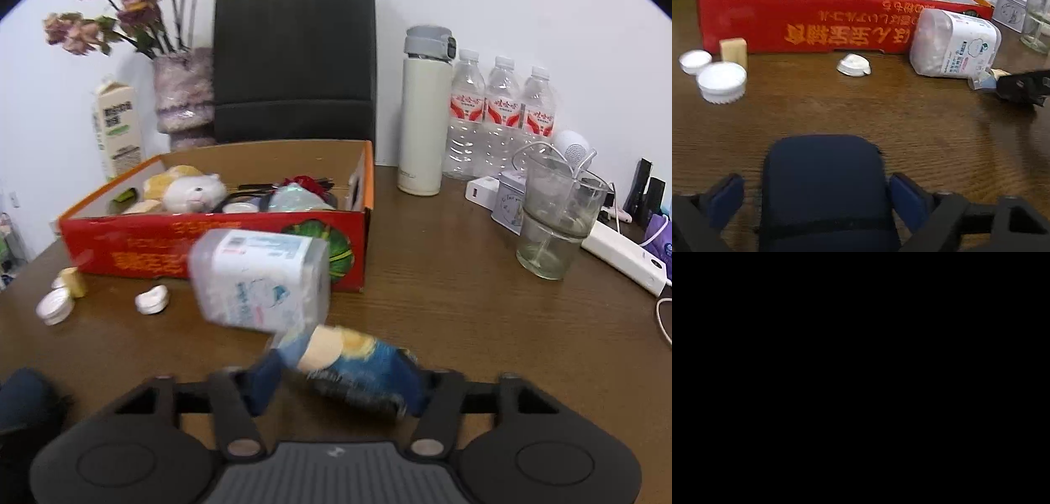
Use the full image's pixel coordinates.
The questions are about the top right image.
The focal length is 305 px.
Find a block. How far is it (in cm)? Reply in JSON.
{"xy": [733, 52], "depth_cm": 25.4}
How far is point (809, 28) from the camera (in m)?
0.287
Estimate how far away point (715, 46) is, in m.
0.285
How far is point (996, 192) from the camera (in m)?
0.179
